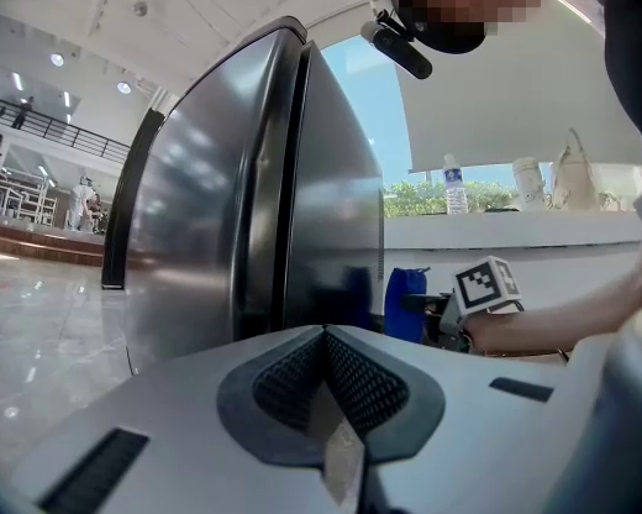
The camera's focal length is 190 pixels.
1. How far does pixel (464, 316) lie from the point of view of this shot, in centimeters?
21
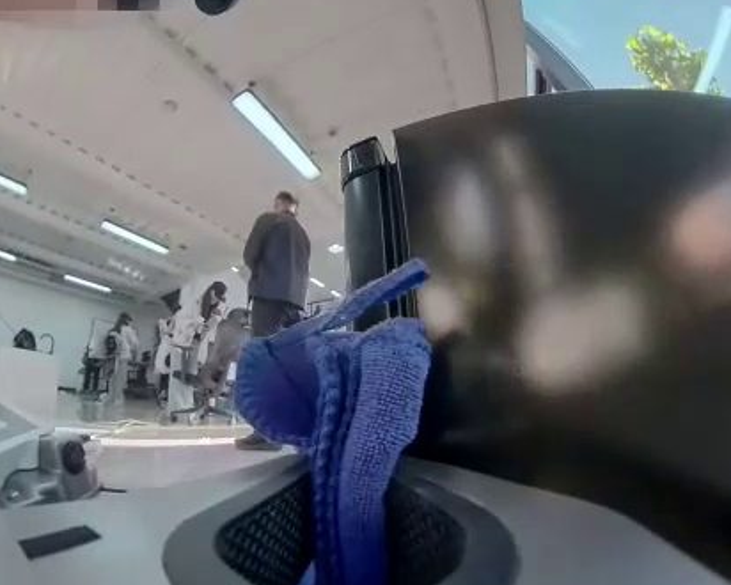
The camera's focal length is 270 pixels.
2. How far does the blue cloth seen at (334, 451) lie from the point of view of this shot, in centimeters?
7
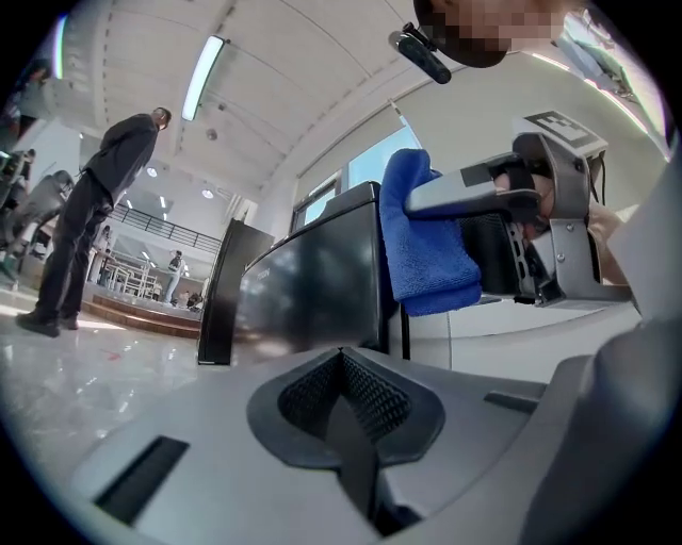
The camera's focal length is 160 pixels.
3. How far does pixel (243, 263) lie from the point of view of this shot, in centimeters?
115
